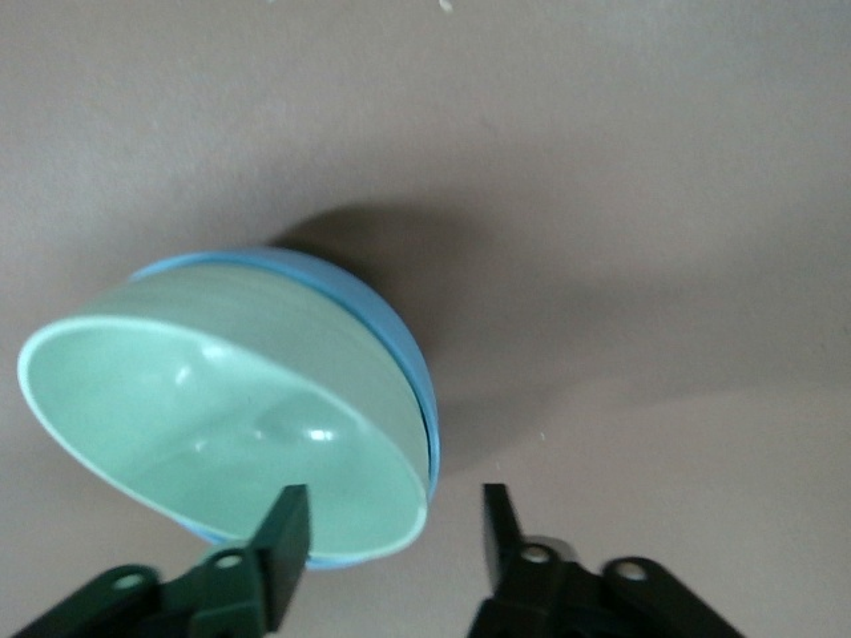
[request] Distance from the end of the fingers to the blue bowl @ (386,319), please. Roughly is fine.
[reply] about 61mm
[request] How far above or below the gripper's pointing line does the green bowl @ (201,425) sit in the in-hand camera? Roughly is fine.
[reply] up by 8mm
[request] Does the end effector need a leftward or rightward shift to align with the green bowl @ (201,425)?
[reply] left
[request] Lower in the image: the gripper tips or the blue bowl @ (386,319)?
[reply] the gripper tips
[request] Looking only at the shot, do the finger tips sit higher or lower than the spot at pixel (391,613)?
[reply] higher
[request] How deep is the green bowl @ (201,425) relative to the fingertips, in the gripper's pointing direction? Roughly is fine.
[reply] about 59mm
